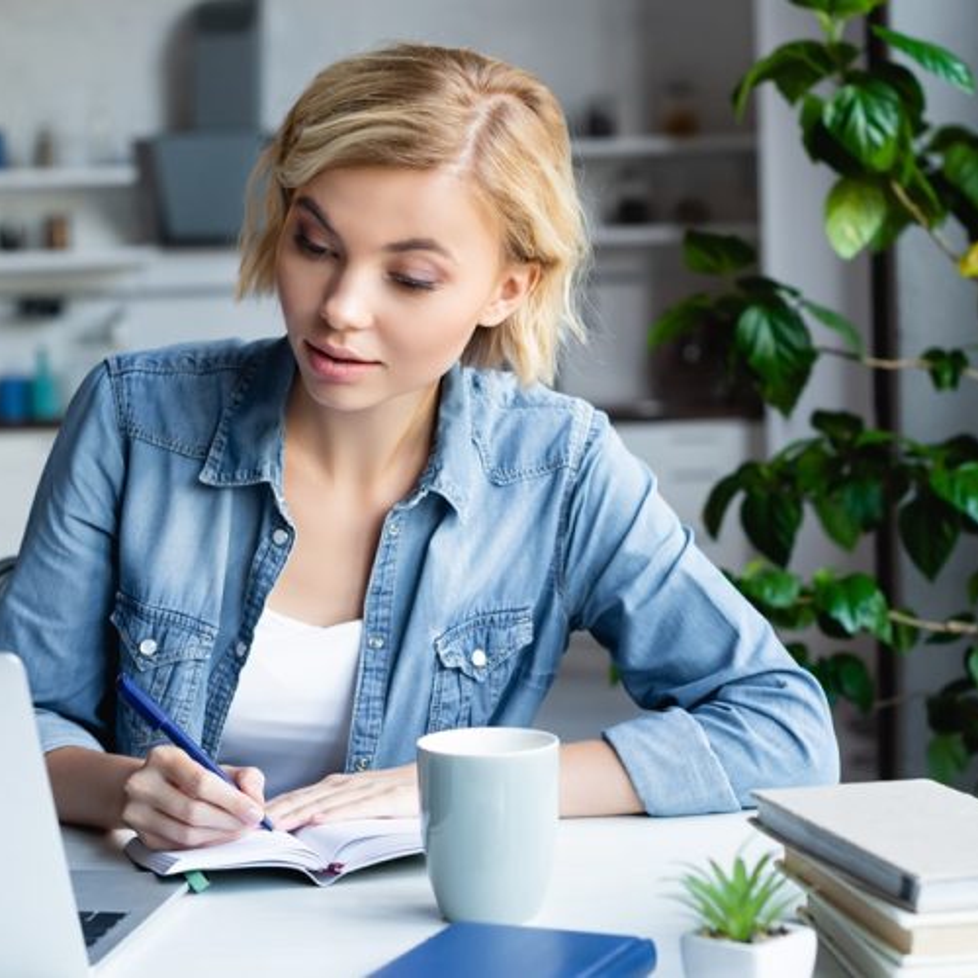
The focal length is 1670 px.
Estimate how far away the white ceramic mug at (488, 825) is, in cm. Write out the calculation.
Endpoints: (488, 727), (488, 924)
True size ≈ 10.7 cm
Size in the image = 924 − 727 = 197 px
Depth = focal length × true size / size in the image = 1670 × 10.7 / 197 = 90.7 cm
